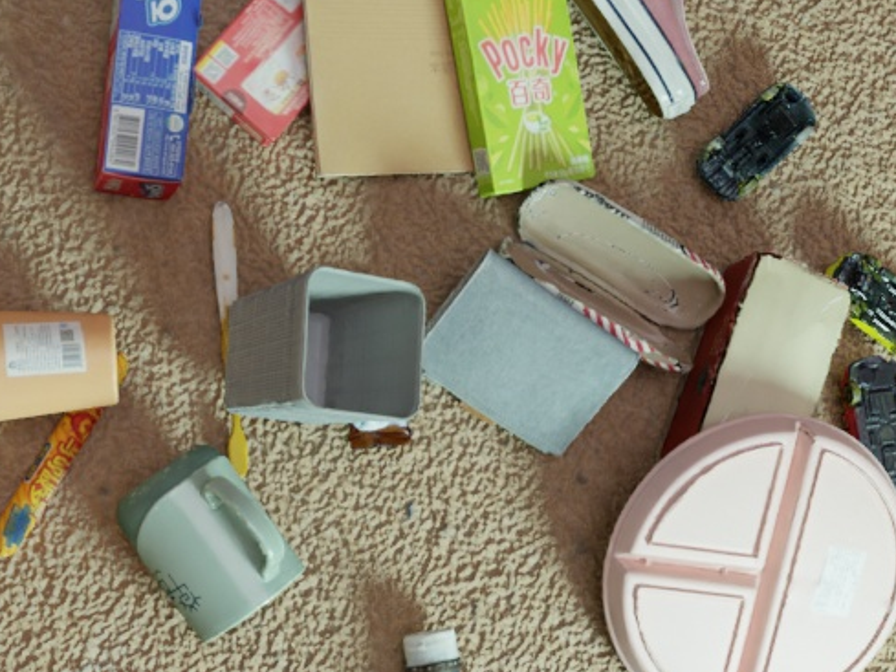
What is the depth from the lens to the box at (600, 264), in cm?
118.5
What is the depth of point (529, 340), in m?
1.143
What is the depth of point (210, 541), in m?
1.026
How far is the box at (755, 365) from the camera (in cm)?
120.4
